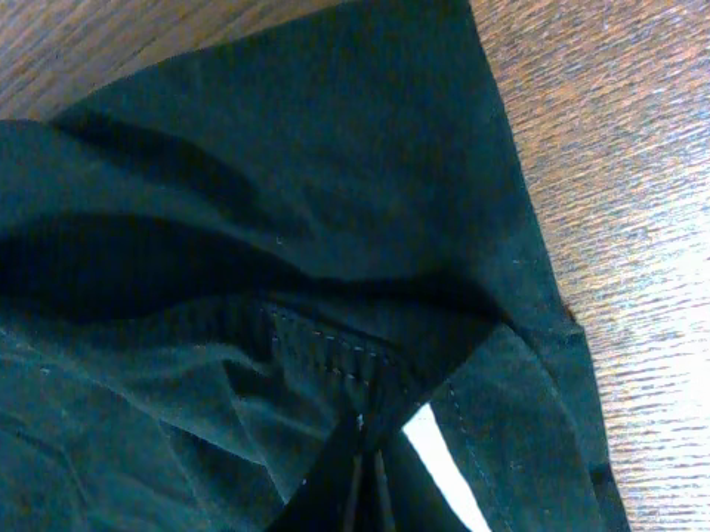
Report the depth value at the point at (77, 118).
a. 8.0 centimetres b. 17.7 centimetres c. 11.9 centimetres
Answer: c.
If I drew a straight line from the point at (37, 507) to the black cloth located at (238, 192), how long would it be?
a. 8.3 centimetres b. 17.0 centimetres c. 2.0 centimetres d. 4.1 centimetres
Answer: b.
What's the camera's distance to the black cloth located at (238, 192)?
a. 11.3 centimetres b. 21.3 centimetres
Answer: a.
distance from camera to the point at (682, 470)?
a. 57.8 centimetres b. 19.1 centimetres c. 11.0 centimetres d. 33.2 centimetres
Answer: c.
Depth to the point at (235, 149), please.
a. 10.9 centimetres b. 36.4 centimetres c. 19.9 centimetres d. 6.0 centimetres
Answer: a.
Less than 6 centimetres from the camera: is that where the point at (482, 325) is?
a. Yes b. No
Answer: b.
